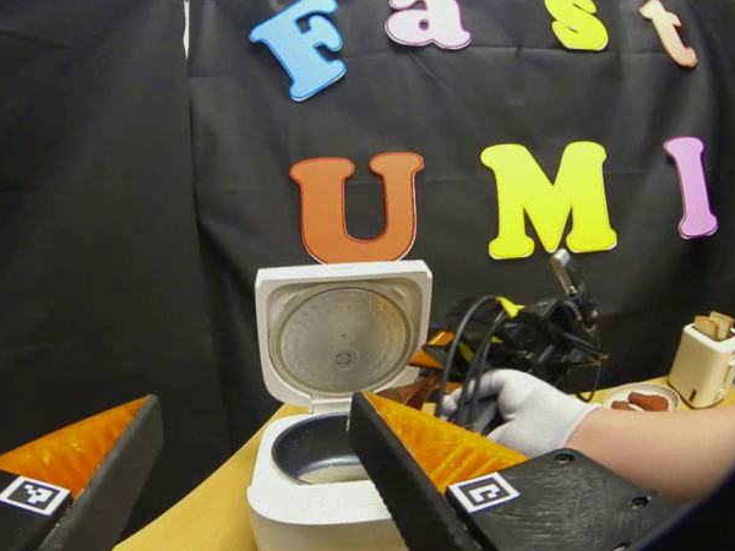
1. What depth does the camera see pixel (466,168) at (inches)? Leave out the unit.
32.8
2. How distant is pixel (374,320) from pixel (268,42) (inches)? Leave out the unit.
33.4
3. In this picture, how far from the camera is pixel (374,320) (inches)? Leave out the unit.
20.3
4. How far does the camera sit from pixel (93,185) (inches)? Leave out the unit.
23.7
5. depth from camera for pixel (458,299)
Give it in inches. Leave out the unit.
34.3
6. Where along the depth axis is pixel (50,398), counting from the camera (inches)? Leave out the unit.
20.4
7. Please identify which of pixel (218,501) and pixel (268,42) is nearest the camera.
pixel (218,501)
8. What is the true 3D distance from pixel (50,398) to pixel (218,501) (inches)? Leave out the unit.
16.2
